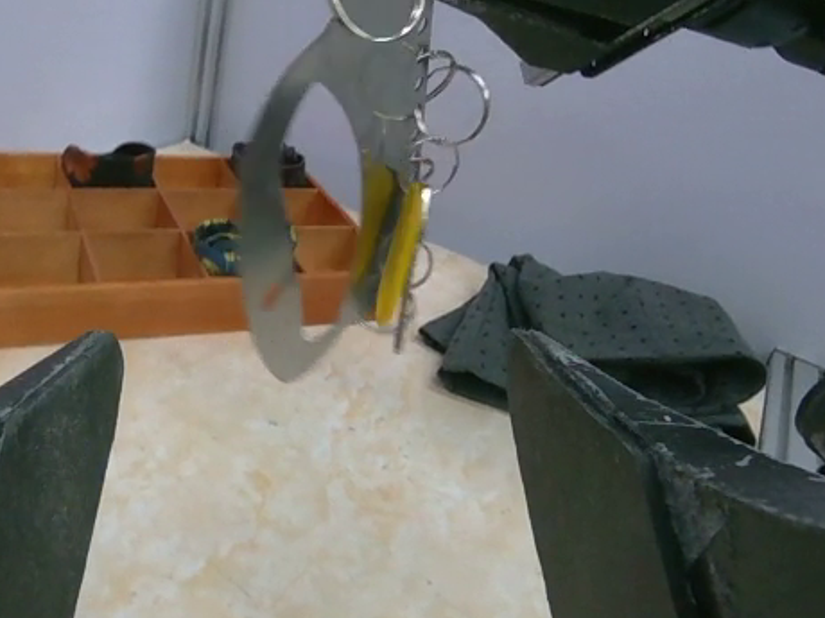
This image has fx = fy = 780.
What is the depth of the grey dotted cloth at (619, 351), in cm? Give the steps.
Physical span ~ 25.7 cm
Opposite edges: (441, 317), (763, 379)
Span in the image = sqrt((763 - 441)**2 + (379 - 317)**2) = 328 px
Distance = focal length * physical span / span in the image = 780 * 25.7 / 328 = 61.1 cm
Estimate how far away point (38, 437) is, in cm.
10.6
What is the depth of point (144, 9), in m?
0.89
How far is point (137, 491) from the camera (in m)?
0.46
